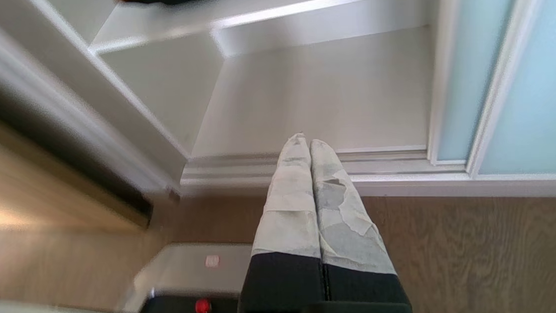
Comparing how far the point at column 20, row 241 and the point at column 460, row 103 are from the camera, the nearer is the point at column 460, row 103.
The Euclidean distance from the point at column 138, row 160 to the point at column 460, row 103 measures 786 mm.
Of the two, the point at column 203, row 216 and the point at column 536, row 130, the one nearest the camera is the point at column 536, row 130.
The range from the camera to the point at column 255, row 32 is 1111 mm.
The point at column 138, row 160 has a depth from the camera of 882 mm.
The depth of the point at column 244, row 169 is 967 mm.
